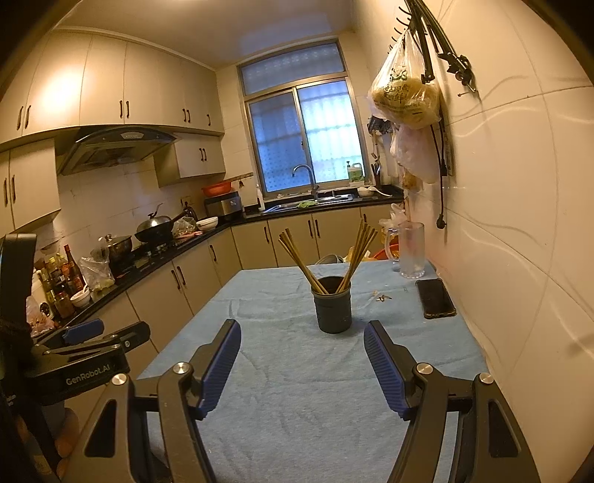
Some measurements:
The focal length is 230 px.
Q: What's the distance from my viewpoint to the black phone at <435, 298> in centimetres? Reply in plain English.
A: In camera coordinates, the black phone at <435, 298> has a depth of 47.5 centimeters.
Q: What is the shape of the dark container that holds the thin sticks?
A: It is roughly cylindrical with an open top.
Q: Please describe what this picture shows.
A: The picture shows a kitchen with pale cabinets and a window, viewed across a cloth-covered table holding several objects, with black gripper parts in the foreground.
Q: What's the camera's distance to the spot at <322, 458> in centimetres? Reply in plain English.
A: In camera coordinates, the spot at <322, 458> has a depth of 21.2 centimeters.
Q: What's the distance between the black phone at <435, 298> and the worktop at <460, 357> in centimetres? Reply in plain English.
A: Taking depth into account, the black phone at <435, 298> and the worktop at <460, 357> are 19.1 centimeters apart.
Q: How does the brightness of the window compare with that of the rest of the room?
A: The window is noticeably brighter than most of the room, which is more dimly and warmly lit.
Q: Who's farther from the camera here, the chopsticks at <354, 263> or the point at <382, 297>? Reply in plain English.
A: In terms of distance to the camera, between the chopsticks at <354, 263> and the point at <382, 297> the larger belongs to the point at <382, 297>.
